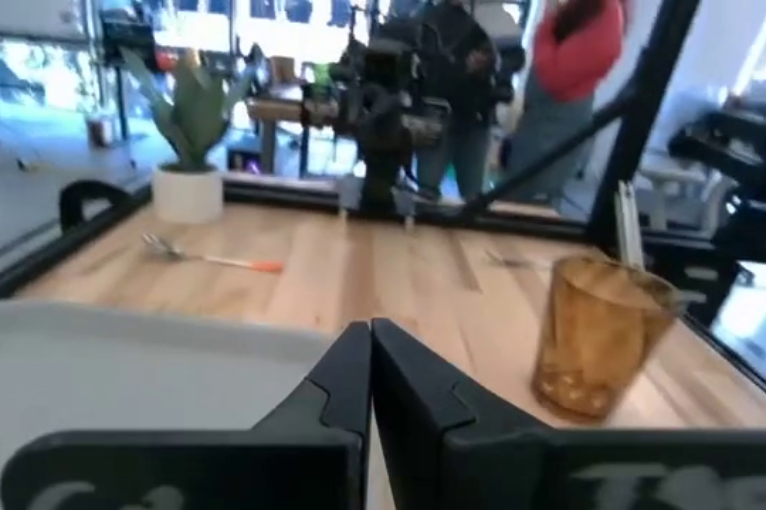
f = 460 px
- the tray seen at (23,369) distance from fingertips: 35.8 centimeters.
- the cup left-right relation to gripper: Right.
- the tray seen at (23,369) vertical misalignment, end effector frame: 14.8 centimeters down.
